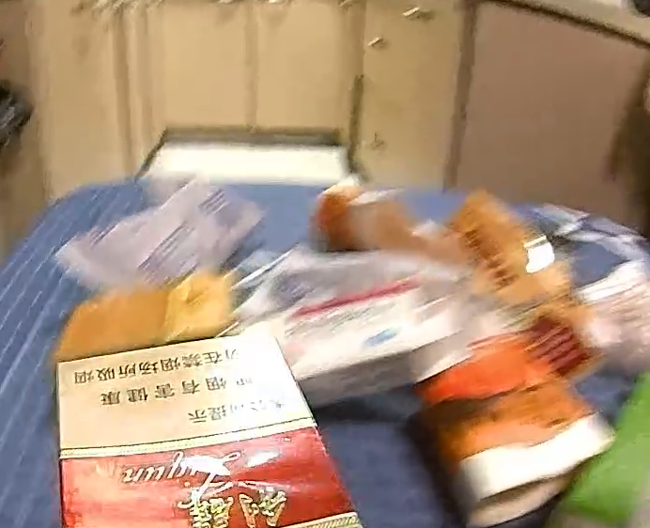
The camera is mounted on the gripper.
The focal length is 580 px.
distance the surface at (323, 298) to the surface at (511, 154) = 1.0 metres
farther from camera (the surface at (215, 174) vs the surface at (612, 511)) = the surface at (215, 174)
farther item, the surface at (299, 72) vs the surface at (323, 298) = the surface at (299, 72)
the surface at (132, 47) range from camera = 1.8 metres
